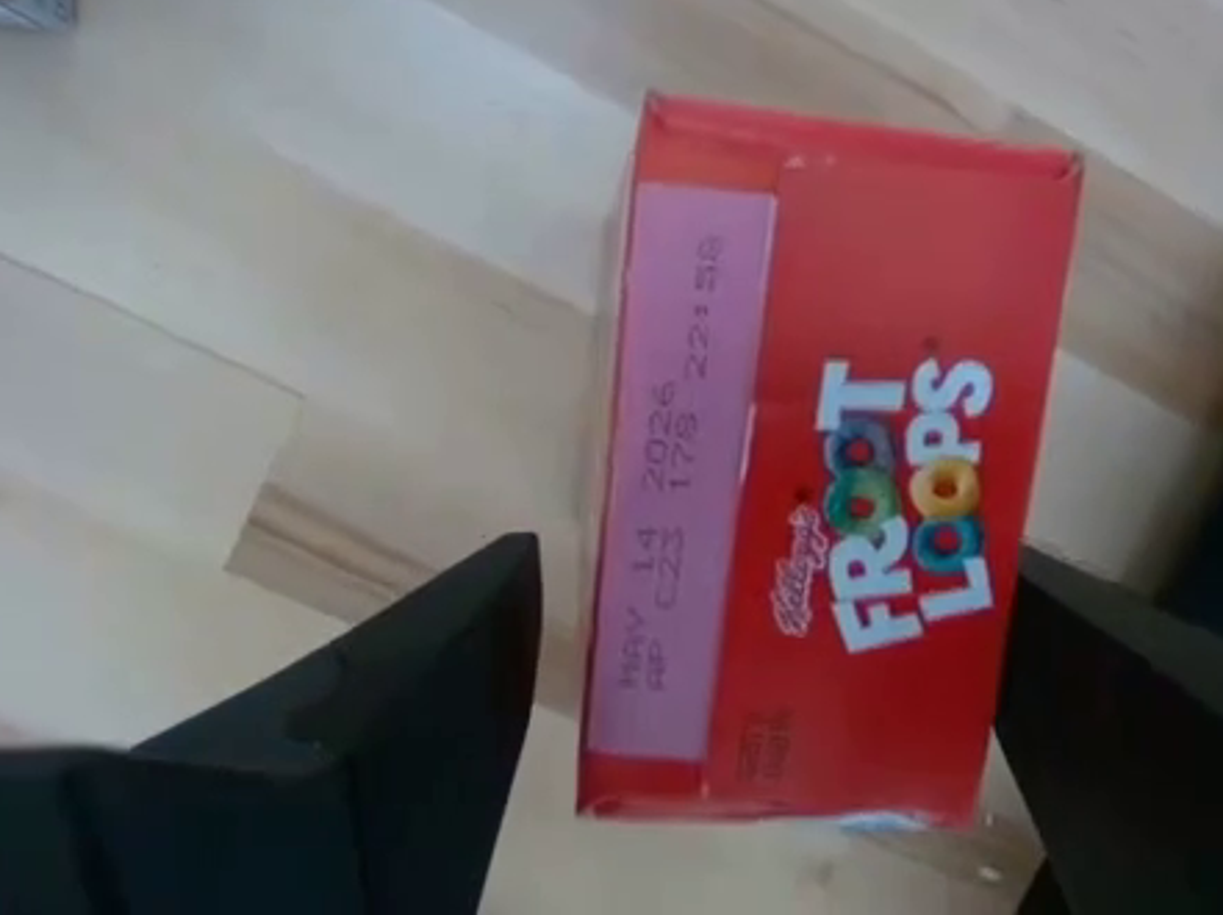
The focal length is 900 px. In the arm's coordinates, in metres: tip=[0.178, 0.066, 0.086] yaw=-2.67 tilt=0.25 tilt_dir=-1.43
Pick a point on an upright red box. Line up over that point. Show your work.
Upright red box: pixel (830, 542)
Where the gripper would land: (759, 573)
Gap right in the image ≈ 0.003 m
Gap up in the image ≈ 0.010 m
Image right, in the arm's axes = (cos(yaw), sin(yaw)) = (cos(-2.67), sin(-2.67)) = (-0.891, -0.454)
Image up, in the arm's axes = (-sin(yaw), cos(yaw)) = (0.454, -0.891)
Move = gap right × image right + gap up × image up = 0.003 × (-0.891, -0.454) + 0.010 × (0.454, -0.891) = (0.002, -0.010) m
Target = tip + move = (0.178, 0.066) + (0.002, -0.010) = (0.180, 0.056) m
Distance to move = √(0.002² + (-0.010)²) = 0.010 m
Lined up before the move (within 0.02 m)? 0.010 < 0.02, so yes
